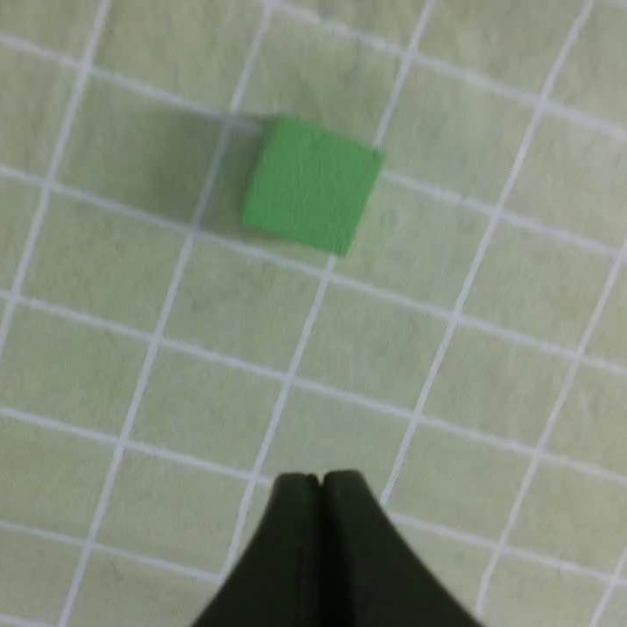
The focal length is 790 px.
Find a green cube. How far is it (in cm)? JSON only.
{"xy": [312, 185], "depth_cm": 22.7}
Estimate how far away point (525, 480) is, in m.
0.288
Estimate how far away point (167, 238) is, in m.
0.260
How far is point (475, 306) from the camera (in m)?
0.274
